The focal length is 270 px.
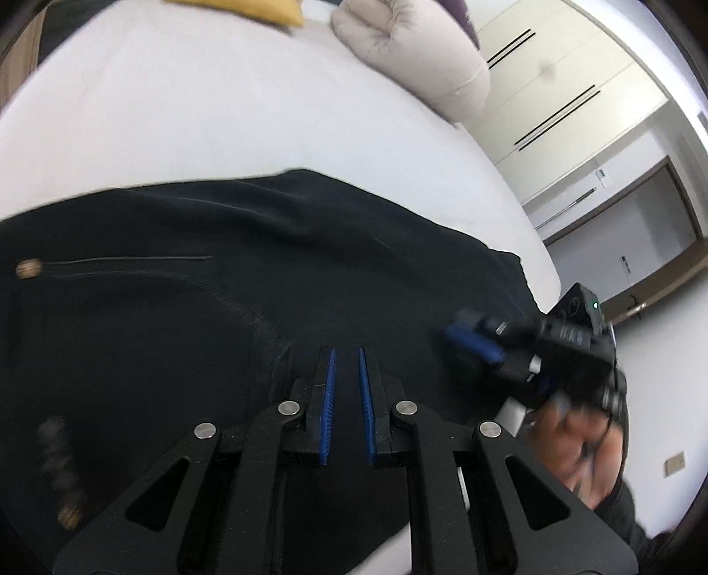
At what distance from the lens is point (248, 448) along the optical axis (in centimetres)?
5.9

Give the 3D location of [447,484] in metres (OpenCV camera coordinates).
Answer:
(0.023, 0.044, 0.048)

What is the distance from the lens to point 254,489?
46mm

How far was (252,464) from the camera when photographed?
0.05m

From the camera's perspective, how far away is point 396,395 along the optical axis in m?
0.09

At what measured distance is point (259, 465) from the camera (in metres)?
0.05

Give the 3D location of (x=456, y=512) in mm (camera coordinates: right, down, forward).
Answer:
(23, 46, 40)

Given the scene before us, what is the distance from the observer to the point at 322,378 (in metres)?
0.10

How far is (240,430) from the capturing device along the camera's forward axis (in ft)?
0.23

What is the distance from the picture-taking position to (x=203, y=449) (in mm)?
58

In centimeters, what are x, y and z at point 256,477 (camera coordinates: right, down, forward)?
(-2.0, 4.2, 5.0)

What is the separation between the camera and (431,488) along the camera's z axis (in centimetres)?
4.7
